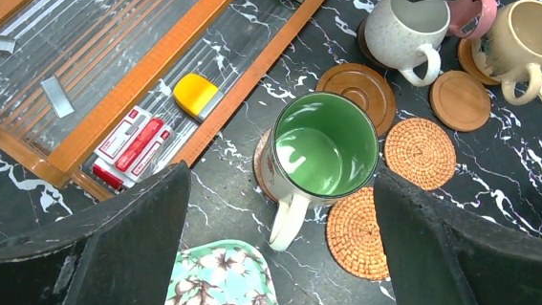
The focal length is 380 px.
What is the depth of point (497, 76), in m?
0.497
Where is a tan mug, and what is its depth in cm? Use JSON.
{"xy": [510, 40], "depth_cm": 45.7}
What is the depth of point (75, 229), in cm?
8.2
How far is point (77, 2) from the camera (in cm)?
35.1
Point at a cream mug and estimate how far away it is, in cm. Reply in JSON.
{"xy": [406, 31], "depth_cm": 43.2}
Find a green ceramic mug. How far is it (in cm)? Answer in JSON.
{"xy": [321, 152], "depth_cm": 44.5}
